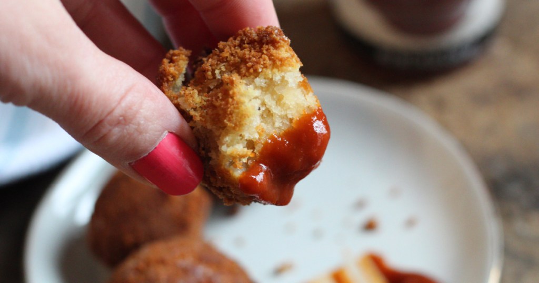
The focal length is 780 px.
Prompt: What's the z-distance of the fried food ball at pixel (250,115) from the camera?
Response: The camera is 16.0 cm from the fried food ball at pixel (250,115).

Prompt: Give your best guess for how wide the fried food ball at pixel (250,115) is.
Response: Somewhere near 3.6 cm.

